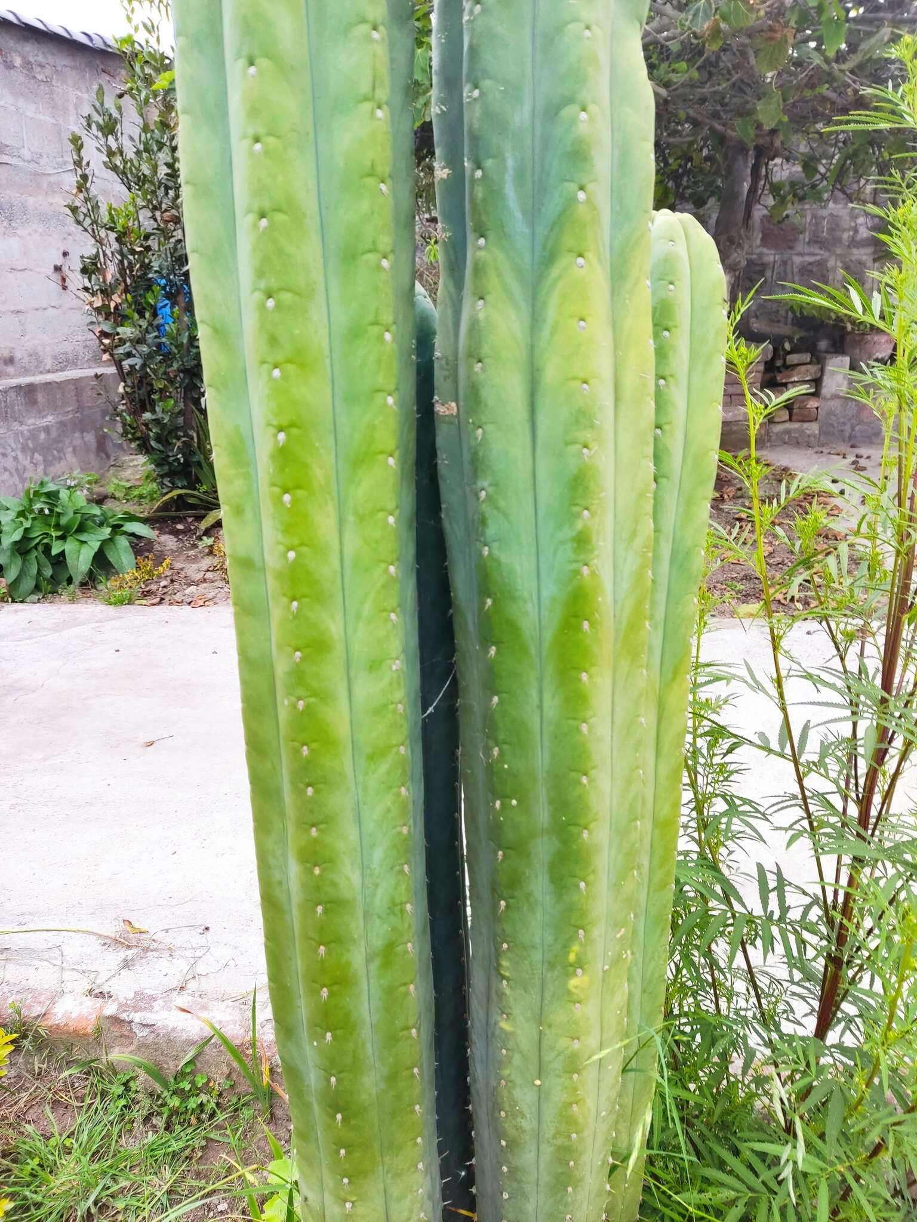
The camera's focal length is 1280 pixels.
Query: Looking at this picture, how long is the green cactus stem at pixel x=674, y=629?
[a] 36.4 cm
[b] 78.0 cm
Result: [b] 78.0 cm
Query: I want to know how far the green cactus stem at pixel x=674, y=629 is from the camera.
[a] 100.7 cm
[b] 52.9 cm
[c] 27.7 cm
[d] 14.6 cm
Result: [a] 100.7 cm
